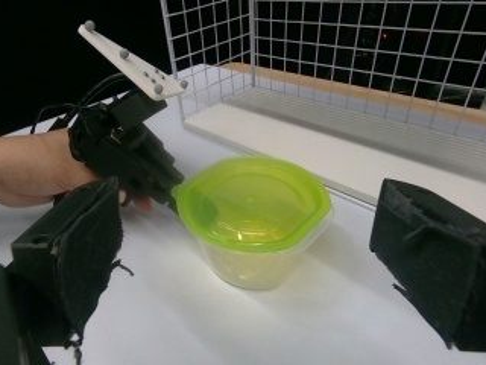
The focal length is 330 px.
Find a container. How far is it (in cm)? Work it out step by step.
Pixel: (255, 206)
Edges: (204, 250), (317, 179)
Span in the image = √((317 - 204)² + (250 - 179)²) = 133 px
True span ≈ 9.9 cm
Depth = focal length · true span / span in the image = 330 · 9.9 / 133 = 24.6 cm
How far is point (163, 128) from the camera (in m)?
0.483
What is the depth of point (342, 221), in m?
0.297
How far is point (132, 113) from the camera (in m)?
0.252
